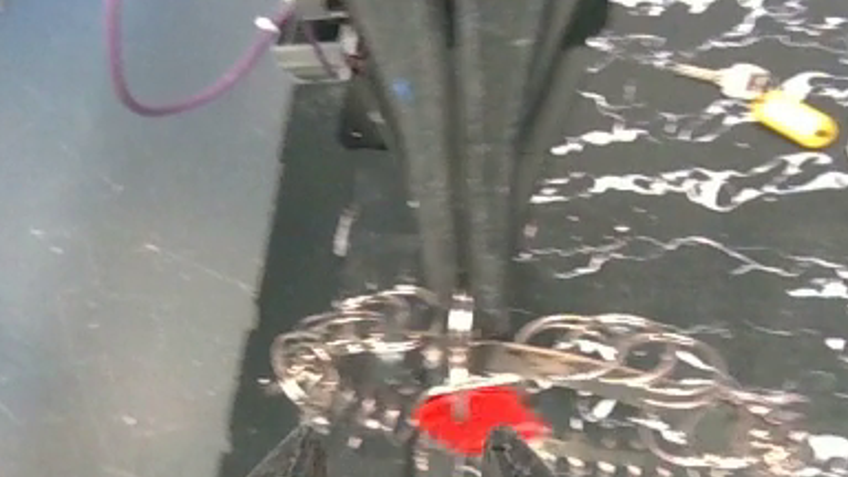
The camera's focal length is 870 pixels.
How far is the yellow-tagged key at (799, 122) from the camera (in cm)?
49.4
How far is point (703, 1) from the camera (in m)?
0.55
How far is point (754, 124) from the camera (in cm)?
51.2
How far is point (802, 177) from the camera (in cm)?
49.3
